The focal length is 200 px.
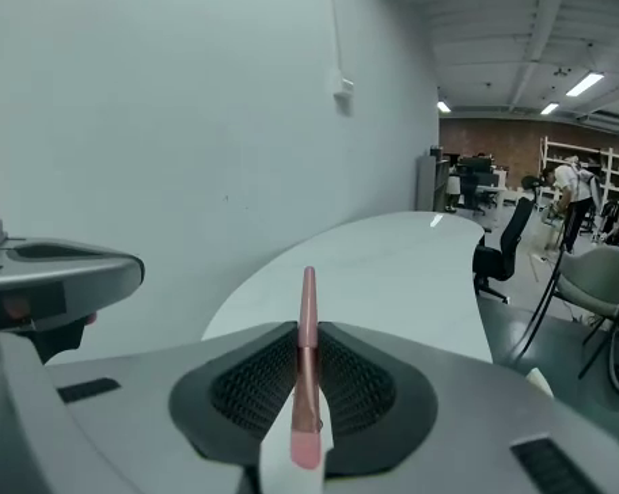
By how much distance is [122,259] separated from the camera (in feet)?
0.359

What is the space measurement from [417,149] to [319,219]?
48.97 inches

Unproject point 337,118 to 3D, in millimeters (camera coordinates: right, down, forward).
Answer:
(112, -507, 717)

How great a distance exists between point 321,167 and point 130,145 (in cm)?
59.4

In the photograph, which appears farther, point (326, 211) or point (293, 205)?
point (326, 211)

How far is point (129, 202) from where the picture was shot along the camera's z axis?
34.9 cm

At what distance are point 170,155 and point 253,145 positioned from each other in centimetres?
22.3

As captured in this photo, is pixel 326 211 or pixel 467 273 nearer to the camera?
pixel 467 273

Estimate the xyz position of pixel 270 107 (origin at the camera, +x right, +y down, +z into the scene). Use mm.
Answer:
(-115, -406, 516)

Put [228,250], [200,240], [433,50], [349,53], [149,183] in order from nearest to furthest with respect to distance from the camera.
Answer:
[149,183], [200,240], [228,250], [349,53], [433,50]

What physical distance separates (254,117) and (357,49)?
685 millimetres

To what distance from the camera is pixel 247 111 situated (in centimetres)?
47.3

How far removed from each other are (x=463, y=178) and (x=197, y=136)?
152.29 inches

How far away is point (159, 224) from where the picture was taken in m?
0.408

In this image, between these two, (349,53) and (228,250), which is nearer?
(228,250)

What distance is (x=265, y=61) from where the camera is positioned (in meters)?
0.449

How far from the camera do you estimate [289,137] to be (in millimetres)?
594

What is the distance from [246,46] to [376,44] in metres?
0.842

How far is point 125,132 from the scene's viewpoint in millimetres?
297

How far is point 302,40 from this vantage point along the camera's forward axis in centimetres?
49.5

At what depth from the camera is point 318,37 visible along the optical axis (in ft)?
1.740

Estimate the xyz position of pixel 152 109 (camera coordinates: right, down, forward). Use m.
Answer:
(-0.341, -0.288, 0.318)

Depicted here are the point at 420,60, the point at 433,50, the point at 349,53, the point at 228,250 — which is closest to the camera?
the point at 228,250
